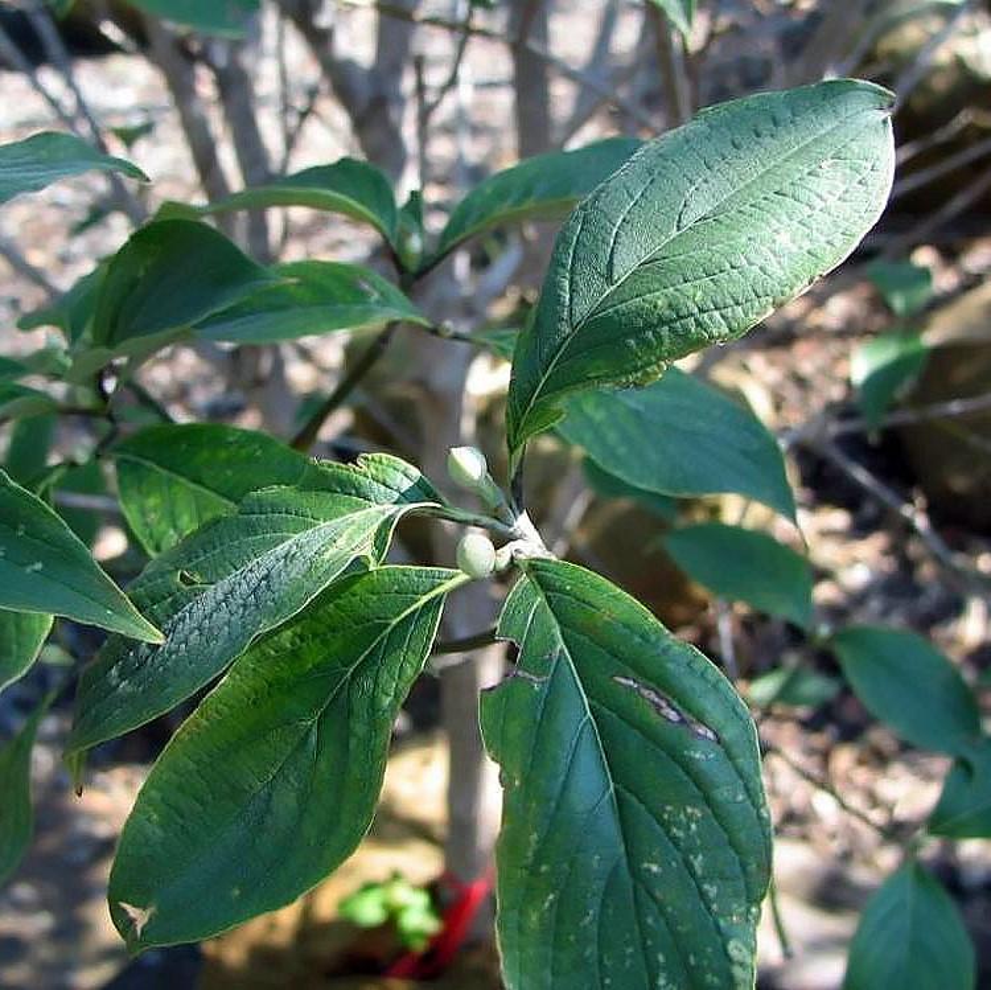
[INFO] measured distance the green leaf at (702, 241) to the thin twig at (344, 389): 14.9 cm.
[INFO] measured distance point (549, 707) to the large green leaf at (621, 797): 2.3 cm.
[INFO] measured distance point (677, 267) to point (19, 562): 14.2 cm.
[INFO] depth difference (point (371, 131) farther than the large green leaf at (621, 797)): 34.0 cm.
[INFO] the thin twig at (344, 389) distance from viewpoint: 49.1 cm.
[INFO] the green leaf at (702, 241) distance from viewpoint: 36.9 cm.
